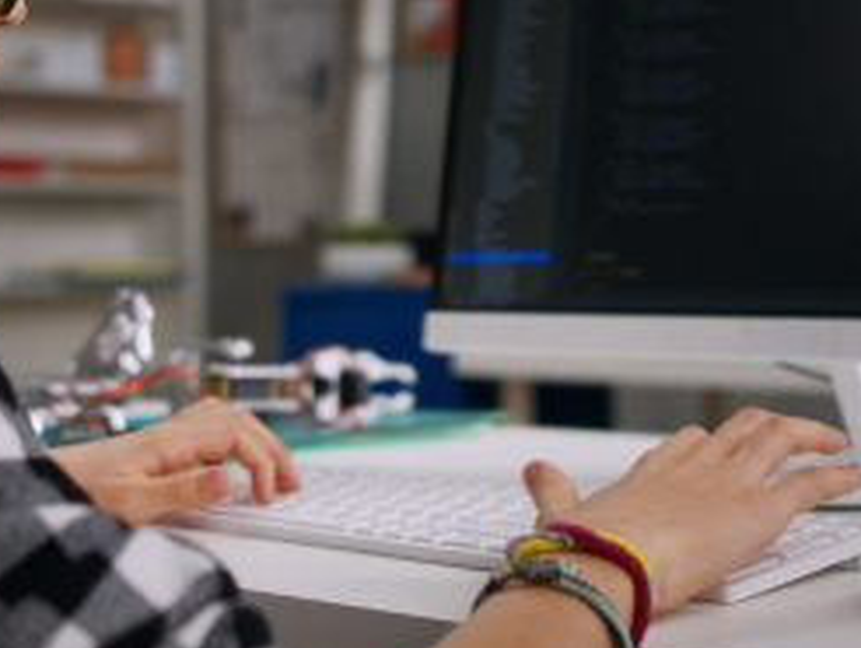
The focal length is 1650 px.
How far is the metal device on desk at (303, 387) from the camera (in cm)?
135.5
